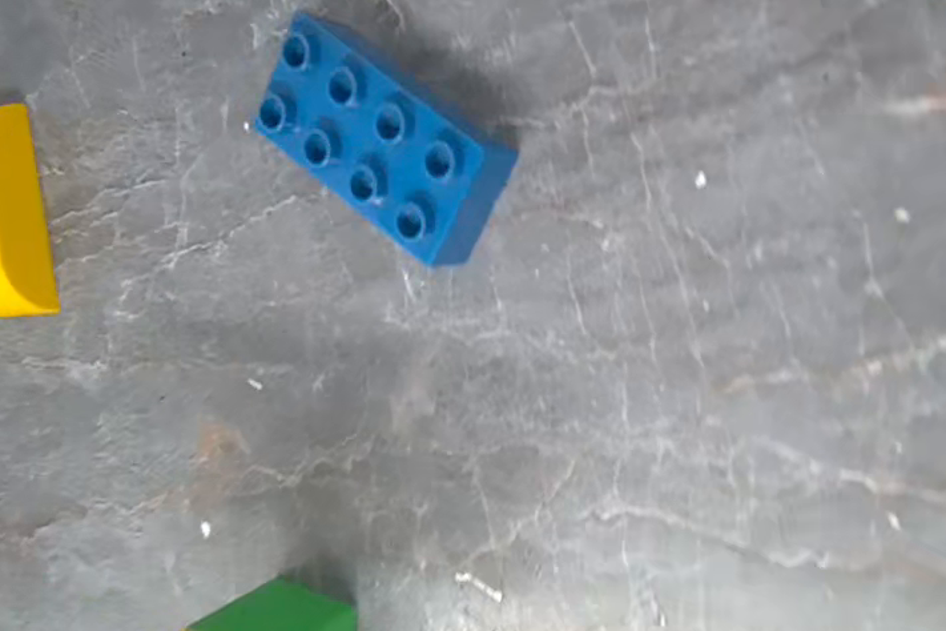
<question>What would the blue brick near <389, 149> measure tip to tip?</question>
<answer>0.067 m</answer>
<question>Looking at the picture, what's the actual width of the blue brick near <389, 149>?</question>
<answer>0.033 m</answer>
<question>Work out how far the blue brick near <389, 149> is from the camera's viewpoint.</question>
<answer>0.225 m</answer>
